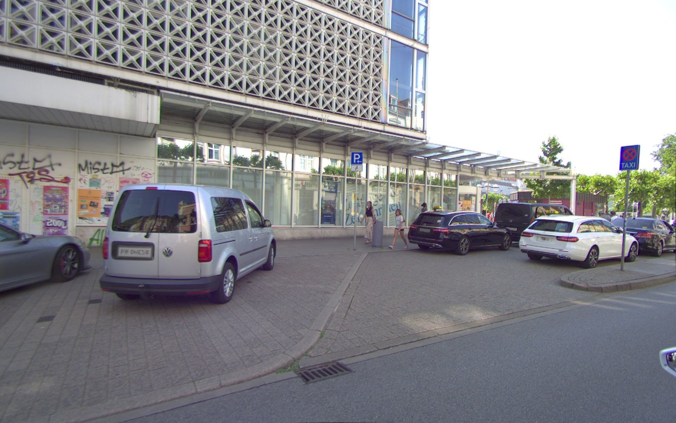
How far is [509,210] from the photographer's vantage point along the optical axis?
15.1 m

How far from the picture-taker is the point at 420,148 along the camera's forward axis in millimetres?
17204

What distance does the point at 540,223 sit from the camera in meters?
10.6

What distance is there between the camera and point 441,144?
16133mm

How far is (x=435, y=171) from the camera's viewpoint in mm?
19447

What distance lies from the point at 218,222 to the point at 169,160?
35.2 feet

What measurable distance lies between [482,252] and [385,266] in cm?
514

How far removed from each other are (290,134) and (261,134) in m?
1.26

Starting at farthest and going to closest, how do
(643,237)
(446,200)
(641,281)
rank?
(446,200), (643,237), (641,281)

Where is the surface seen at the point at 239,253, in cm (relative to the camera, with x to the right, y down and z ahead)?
(-178, 67, 610)

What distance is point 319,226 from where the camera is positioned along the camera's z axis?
1521 cm

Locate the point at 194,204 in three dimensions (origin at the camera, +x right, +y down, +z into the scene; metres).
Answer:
(-2.07, -0.13, 4.89)

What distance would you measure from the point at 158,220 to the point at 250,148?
9.94m

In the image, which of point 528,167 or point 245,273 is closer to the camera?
point 245,273

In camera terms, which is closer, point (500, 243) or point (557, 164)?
point (500, 243)

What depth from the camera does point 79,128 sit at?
1071 centimetres

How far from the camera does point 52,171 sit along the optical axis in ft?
34.1

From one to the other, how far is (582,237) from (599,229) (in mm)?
1212

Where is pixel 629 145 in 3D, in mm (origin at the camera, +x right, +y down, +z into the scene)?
(7657, -1733, 9182)

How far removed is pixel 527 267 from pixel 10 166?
14.9 m

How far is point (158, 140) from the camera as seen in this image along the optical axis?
12.0 metres

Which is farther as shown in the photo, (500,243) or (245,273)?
(500,243)

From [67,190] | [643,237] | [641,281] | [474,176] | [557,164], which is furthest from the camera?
[557,164]
